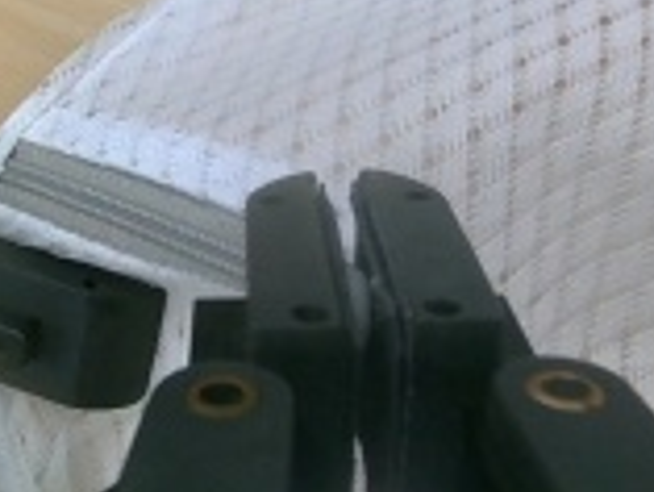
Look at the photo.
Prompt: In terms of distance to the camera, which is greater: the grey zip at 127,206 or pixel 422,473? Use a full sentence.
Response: In this photo, of the grey zip at 127,206 and pixel 422,473, the more distant one is the grey zip at 127,206.

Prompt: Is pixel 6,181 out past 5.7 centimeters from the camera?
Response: Yes.

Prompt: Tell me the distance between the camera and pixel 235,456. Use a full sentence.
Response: The distance from the camera to pixel 235,456 comes out to 6.4 centimeters.

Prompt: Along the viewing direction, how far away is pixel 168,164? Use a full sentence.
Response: The distance from the camera to pixel 168,164 comes out to 12.7 centimeters.

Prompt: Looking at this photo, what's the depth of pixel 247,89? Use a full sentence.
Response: From where the picture was taken, pixel 247,89 is about 14.4 centimeters away.

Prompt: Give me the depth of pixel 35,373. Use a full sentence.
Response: Seen from the camera, pixel 35,373 lies at a depth of 12.7 centimeters.

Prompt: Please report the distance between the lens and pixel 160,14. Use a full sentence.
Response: The depth at pixel 160,14 is 14.6 centimeters.

